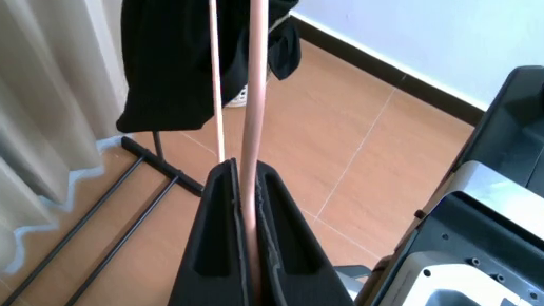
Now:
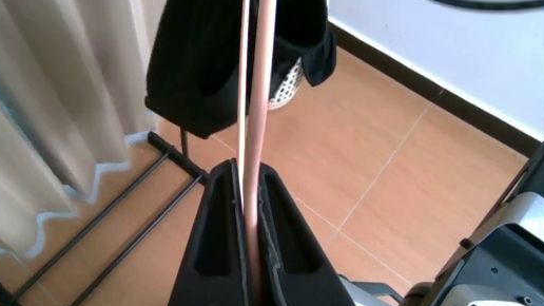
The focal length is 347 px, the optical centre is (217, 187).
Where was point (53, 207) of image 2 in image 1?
[30, 220]
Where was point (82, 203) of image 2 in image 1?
[60, 213]
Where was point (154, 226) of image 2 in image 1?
[134, 230]
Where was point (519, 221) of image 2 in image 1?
[463, 188]
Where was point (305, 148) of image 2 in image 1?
[278, 141]
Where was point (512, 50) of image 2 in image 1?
[465, 32]
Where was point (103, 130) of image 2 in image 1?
[74, 138]
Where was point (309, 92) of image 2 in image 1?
[277, 86]
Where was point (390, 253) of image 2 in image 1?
[367, 236]
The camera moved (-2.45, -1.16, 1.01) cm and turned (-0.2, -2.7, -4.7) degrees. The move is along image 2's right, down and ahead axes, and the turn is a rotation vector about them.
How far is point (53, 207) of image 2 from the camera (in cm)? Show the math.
Match in image 1: (30, 220)
Lens distortion: small
Without the rotation = (30, 220) rotated by (0.2, 2.7, 4.7) degrees = (49, 204)
Parallax in x = 49 − 53 = -4 px, too small to triangulate
Depth by eye ≈ 120.0 cm
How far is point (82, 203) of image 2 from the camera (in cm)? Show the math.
Match in image 1: (60, 213)
Lens distortion: small
Without the rotation = (60, 213) rotated by (0.2, 2.7, 4.7) degrees = (78, 199)
Parallax in x = 78 − 82 = -4 px, too small to triangulate
Depth by eye ≈ 128.5 cm
